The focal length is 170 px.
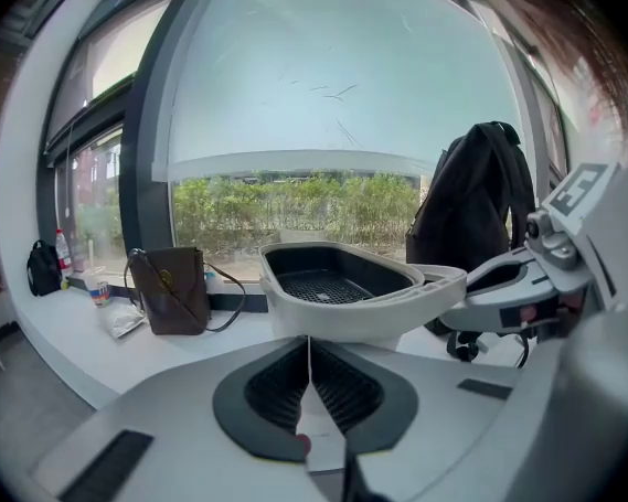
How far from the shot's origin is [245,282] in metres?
0.411

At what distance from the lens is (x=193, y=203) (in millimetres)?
388

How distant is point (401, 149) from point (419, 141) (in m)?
0.078

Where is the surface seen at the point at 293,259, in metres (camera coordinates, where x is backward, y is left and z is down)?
(-0.327, 0.042, 0.018)

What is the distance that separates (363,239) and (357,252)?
196 millimetres

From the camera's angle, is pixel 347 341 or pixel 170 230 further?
pixel 170 230

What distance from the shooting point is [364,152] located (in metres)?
0.393

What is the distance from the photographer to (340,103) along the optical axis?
1.161 ft

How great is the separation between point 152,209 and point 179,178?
11.1 centimetres

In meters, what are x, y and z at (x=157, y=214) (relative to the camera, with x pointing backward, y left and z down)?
(-0.328, 0.409, -0.097)

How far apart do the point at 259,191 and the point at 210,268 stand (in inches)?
9.02

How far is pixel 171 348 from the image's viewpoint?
242 millimetres

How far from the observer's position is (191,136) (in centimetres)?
33.3

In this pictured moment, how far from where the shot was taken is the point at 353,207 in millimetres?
448

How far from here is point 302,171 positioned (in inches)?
15.70

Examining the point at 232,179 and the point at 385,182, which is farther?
the point at 385,182

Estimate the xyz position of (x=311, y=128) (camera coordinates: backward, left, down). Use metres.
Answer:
(-0.367, 0.003, -0.312)

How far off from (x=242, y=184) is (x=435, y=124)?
614 mm

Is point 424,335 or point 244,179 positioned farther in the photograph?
point 244,179

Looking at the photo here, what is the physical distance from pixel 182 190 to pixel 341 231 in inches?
18.31

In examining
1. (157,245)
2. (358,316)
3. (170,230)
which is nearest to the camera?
(358,316)

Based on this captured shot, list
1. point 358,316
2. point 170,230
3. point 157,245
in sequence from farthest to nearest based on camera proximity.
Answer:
point 170,230, point 157,245, point 358,316

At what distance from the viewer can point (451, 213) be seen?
27.0 centimetres
